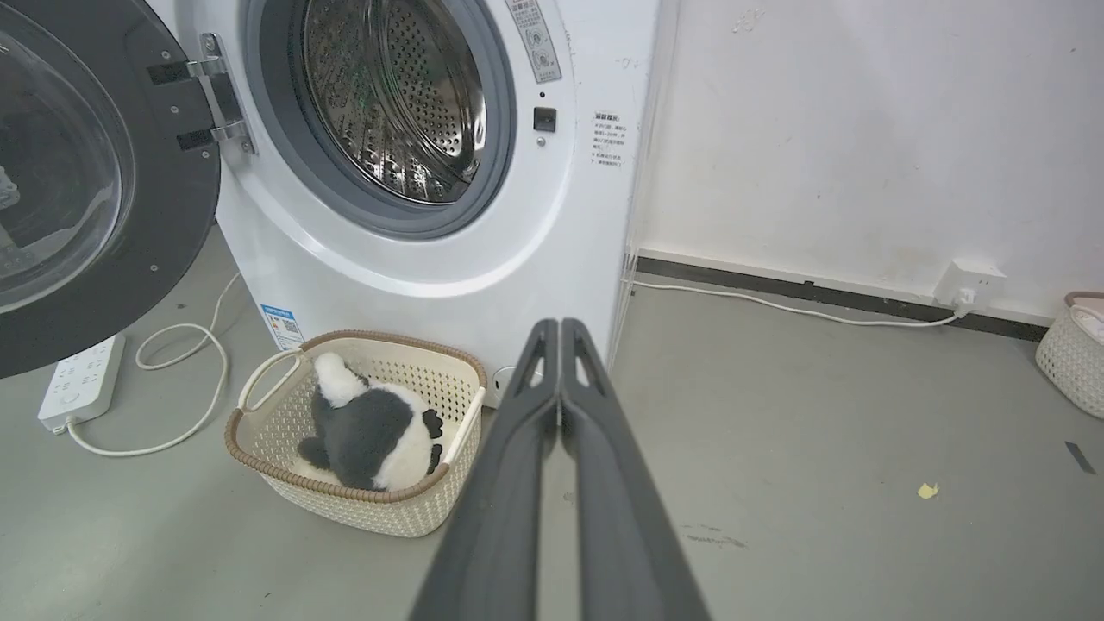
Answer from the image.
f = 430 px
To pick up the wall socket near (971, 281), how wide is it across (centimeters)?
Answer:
~11.6 cm
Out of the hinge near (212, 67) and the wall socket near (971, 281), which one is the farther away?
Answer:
the wall socket
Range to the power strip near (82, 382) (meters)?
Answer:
~0.716 m
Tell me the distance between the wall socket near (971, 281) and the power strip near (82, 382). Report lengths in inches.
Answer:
~66.9 in
